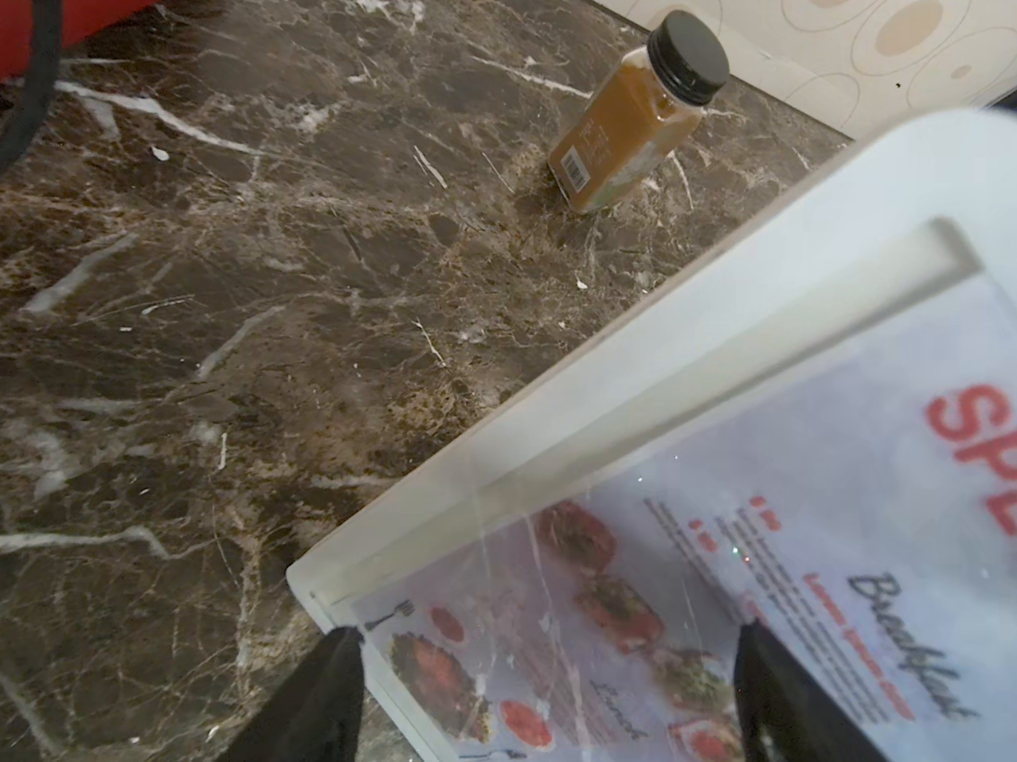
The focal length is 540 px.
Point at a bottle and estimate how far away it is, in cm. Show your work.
Pixel: (640, 117)
Opposite edges: (604, 82), (672, 149)
Apparent size = sqrt((672 - 604)^2 + (149 - 82)^2) = 95 px
Real size: about 4.9 cm
Depth = focal length * real size / apparent size = 540 * 4.9 / 95 = 27.9 cm
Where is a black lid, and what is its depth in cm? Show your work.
Pixel: (688, 57)
Opposite edges: (657, 27), (719, 90)
Apparent size = sqrt((719 - 657)^2 + (90 - 27)^2) = 88 px
Real size: about 4.1 cm
Depth = focal length * real size / apparent size = 540 * 4.1 / 88 = 25.2 cm
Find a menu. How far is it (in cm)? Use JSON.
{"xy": [900, 508], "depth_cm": 7.3}
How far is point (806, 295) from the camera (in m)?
0.071
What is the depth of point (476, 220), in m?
0.292
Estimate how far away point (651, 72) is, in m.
0.261
